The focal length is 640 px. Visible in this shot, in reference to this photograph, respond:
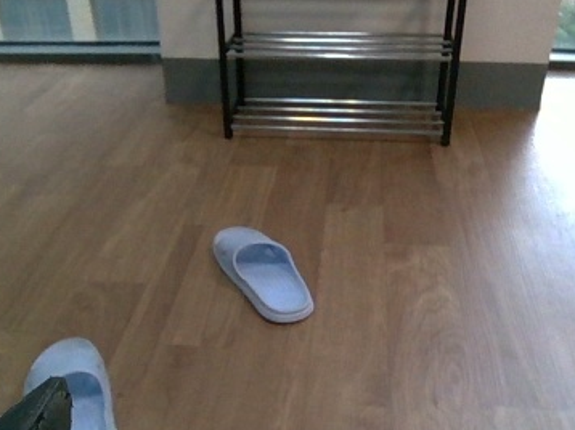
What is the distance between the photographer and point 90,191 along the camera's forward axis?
51.32 inches

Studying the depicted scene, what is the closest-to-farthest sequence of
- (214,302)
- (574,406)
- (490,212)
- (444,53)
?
(574,406)
(214,302)
(490,212)
(444,53)

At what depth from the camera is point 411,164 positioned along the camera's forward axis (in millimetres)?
1406

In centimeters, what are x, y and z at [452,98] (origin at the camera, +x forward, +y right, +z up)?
(156.1, 39.6, 27.9)

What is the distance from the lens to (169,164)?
1.411 m

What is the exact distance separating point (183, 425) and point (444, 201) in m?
0.719

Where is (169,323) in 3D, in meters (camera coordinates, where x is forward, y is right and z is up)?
(0.930, -0.173, -0.160)

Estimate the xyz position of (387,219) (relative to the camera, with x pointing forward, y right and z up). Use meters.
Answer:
(1.204, 0.188, -0.009)

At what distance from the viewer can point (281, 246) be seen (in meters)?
1.058

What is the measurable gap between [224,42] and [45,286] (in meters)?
0.806

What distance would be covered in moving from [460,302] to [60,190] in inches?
32.49

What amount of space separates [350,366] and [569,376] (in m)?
0.287

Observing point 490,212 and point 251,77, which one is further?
point 251,77

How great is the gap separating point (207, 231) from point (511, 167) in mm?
680

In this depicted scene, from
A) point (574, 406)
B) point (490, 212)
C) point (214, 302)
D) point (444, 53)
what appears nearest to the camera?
point (574, 406)

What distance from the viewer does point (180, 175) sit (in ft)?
4.472

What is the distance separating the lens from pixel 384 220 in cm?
119.8

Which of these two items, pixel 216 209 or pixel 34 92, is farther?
pixel 34 92

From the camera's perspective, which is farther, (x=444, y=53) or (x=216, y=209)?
(x=444, y=53)

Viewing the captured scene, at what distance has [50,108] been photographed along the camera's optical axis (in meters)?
1.727

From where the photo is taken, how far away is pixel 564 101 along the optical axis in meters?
1.729

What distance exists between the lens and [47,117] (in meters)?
1.671

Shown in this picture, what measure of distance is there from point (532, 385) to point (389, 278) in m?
0.293
